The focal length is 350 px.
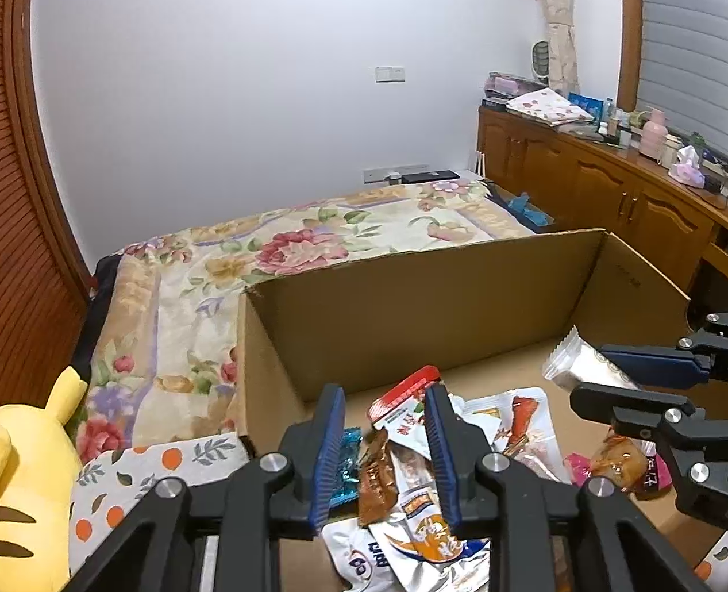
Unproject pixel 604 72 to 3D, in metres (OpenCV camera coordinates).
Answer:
(1.247, -1.205, 1.263)

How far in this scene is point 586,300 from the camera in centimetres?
28.8

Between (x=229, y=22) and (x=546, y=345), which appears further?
(x=229, y=22)

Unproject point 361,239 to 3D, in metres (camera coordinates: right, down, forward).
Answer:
(-0.008, -0.167, 1.049)

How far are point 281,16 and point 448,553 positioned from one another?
1.932 m

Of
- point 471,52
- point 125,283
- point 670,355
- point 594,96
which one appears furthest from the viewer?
point 471,52

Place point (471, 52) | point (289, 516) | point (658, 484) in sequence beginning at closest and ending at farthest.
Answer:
1. point (289, 516)
2. point (658, 484)
3. point (471, 52)

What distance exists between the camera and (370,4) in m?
1.354

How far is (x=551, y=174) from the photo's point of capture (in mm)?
1504

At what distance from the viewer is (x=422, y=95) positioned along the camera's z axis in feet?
5.763

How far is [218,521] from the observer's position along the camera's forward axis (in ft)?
0.214

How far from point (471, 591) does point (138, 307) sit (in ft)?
2.729

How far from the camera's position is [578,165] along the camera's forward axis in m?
1.308

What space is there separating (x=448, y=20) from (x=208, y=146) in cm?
147.1

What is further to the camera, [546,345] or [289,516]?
[546,345]

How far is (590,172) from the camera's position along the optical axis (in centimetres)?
124.7

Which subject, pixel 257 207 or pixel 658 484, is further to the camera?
pixel 257 207

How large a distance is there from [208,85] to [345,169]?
90.0 cm

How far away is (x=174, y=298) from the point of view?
2.746ft

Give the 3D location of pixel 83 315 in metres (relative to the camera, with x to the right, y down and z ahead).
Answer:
(-0.859, 0.053, 0.823)

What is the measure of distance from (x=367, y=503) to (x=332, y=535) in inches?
1.20

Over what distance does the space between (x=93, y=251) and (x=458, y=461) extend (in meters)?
2.270

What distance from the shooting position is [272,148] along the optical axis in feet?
5.595
